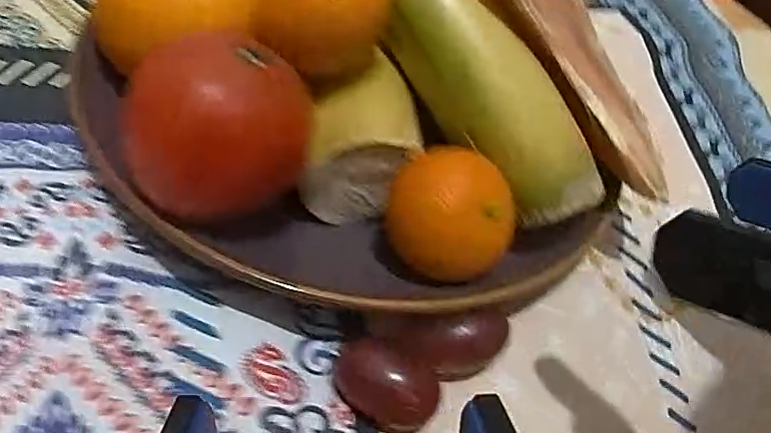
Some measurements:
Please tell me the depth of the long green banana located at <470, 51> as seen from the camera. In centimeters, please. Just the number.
15.7

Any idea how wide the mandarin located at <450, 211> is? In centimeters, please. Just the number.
3.4

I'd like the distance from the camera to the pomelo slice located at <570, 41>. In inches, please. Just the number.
6.3

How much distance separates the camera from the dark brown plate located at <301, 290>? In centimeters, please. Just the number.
14.3

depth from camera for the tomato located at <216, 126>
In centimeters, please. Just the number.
13.1

